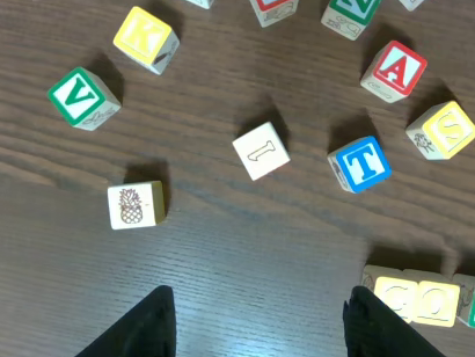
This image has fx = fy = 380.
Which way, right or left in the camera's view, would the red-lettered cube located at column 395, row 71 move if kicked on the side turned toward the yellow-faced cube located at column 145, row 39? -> right
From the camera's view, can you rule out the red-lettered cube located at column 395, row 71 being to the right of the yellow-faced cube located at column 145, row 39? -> no
